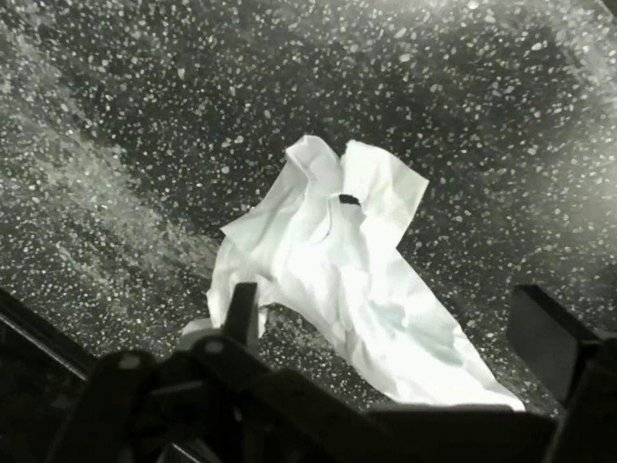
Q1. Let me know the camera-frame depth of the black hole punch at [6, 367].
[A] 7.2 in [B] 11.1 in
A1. B

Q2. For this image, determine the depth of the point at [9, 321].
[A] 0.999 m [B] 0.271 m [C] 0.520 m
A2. B

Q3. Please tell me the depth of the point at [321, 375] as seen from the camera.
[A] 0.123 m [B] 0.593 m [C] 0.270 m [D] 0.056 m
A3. C

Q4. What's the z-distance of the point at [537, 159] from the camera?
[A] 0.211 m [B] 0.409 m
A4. A

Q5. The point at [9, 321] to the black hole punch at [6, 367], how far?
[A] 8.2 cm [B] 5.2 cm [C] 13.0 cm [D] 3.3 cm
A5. D

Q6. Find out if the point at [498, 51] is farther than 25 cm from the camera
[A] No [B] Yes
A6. A

